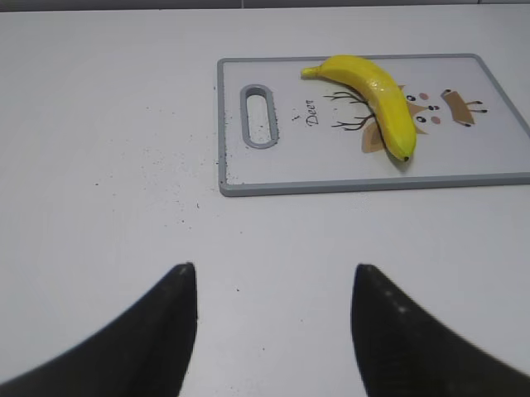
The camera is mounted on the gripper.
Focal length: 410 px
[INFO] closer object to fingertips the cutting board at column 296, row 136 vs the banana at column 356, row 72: the cutting board
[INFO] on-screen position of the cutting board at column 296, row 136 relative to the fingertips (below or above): above
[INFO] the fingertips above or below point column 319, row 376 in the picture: above
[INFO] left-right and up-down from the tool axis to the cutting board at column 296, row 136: 1.2 inches right and 1.4 inches down
